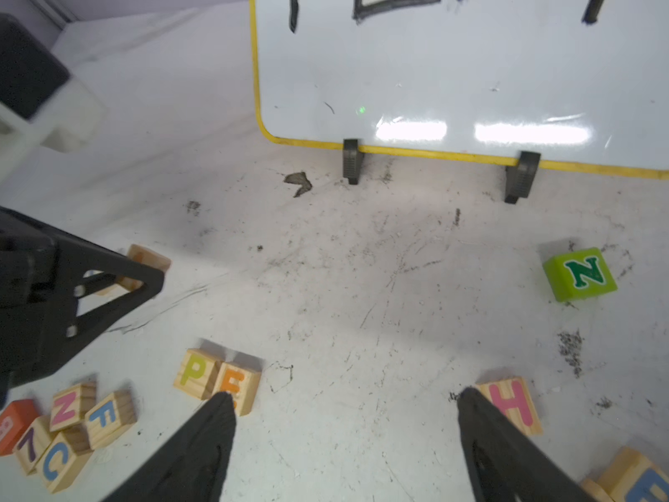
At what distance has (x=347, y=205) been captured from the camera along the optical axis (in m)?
0.268

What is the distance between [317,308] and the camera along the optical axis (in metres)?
0.244

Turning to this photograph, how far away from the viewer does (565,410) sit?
0.183 metres

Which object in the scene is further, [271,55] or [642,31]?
[271,55]

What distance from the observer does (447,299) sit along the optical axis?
0.221 m

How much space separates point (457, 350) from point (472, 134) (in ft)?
0.513

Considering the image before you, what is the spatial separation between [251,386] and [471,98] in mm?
270

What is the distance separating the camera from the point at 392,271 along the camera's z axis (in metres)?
0.238

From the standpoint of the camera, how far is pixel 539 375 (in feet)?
0.630

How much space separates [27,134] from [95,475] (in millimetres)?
262

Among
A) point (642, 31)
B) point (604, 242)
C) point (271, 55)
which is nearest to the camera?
point (642, 31)

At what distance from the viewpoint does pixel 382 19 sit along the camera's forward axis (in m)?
0.216

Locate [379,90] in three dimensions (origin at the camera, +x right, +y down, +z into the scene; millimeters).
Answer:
(38, -125, 233)

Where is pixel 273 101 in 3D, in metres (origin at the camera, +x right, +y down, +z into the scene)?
(-0.059, -0.136, 0.273)

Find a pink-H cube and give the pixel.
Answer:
(511, 404)

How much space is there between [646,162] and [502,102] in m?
0.101

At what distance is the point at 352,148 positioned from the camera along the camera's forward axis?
0.798 ft

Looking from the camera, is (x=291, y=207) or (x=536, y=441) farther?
(x=291, y=207)
